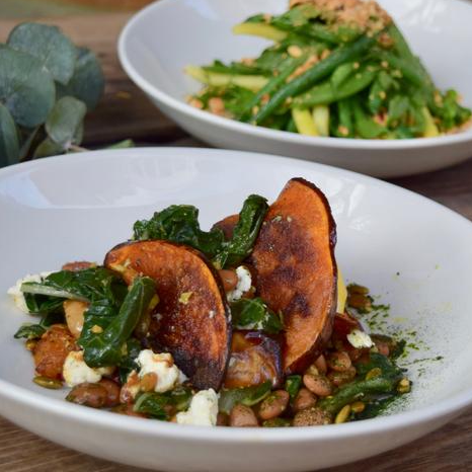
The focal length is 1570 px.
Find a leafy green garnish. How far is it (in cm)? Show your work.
Position in the image: (204, 240)
Endpoints: (134, 229), (258, 232)
Apparent size = √((258 - 134)² + (232 - 229)²) = 124 px
Real size ≈ 5.6 cm
Distance from the camera = focal length · real size / apparent size = 1570 · 5.6 / 124 = 70.9 cm
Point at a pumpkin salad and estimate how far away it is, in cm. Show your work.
Position in the image: (216, 321)
Endpoints: (15, 303), (401, 342)
Apparent size = √((401 - 15)² + (342 - 303)²) = 388 px
Real size ≈ 16.5 cm
Distance from the camera = focal length · real size / apparent size = 1570 · 16.5 / 388 = 66.8 cm
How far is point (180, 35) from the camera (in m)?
1.09
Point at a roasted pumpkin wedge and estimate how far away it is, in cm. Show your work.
Position in the image: (298, 269)
Endpoints: (294, 178), (304, 369)
Apparent size = √((304 - 294)² + (369 - 178)²) = 191 px
Real size ≈ 8.3 cm
Distance from the camera = focal length · real size / apparent size = 1570 · 8.3 / 191 = 68.2 cm
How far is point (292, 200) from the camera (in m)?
0.69
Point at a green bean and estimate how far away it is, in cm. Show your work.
Position in the image: (313, 76)
Endpoints: (251, 120), (372, 37)
Apparent size = √((372 - 251)² + (120 - 37)²) = 147 px
Real size ≈ 8.8 cm
Distance from the camera = focal length · real size / apparent size = 1570 · 8.8 / 147 = 94.0 cm
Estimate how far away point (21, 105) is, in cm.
86.9
